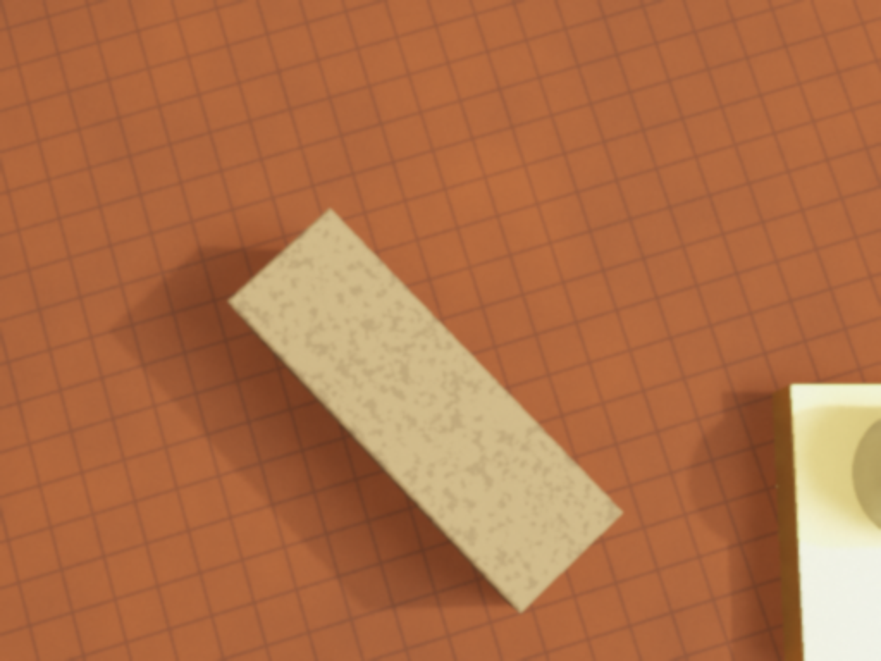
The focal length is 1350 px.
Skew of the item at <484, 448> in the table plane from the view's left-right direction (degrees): 46°
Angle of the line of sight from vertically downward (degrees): 10°
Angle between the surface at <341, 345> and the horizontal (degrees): 0°
